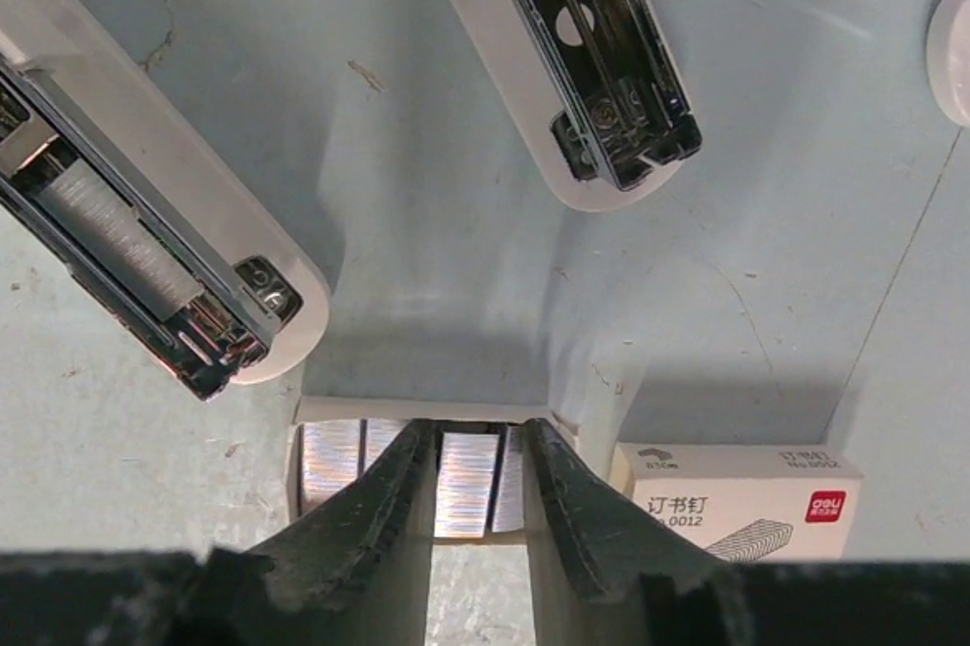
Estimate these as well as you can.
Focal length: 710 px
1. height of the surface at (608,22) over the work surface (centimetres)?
3.0 cm
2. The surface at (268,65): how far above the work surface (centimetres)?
0.0 cm
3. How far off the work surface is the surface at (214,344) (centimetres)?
2.7 cm
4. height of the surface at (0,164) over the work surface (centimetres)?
2.5 cm
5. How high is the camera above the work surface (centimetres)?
13.9 cm
